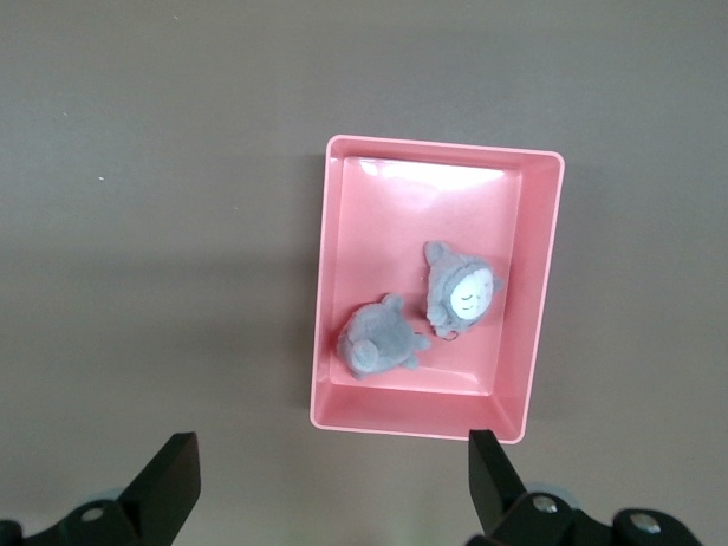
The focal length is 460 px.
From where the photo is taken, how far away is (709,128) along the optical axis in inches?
21.03

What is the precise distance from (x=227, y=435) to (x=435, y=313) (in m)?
0.340

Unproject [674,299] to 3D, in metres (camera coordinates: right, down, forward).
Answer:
(0.393, 0.034, 0.573)

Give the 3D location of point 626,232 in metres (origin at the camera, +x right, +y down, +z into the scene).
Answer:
(0.325, -0.050, 0.560)

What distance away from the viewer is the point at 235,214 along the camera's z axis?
1.875 ft

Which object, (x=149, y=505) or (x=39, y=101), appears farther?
(x=39, y=101)

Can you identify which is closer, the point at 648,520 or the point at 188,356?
the point at 648,520

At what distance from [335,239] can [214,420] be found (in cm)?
30.4

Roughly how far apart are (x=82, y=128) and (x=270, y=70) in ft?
0.801

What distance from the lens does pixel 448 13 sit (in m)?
0.522

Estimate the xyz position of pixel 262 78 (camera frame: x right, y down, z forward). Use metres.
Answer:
(-0.120, -0.231, 0.541)

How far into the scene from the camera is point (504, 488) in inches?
4.50

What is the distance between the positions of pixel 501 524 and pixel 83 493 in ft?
2.455

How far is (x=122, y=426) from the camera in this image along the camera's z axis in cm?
63.0

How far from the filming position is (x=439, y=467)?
62.6 cm

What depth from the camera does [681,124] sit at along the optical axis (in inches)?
21.06

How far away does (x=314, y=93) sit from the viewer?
0.543 m

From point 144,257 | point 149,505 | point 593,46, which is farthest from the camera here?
point 144,257

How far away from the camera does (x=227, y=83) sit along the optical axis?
1.782 ft

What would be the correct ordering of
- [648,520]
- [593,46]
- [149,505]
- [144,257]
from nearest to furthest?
[648,520]
[149,505]
[593,46]
[144,257]

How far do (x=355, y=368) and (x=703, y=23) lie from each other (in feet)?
1.830

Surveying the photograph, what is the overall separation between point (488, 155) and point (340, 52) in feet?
0.701

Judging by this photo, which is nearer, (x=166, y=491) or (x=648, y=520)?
(x=648, y=520)
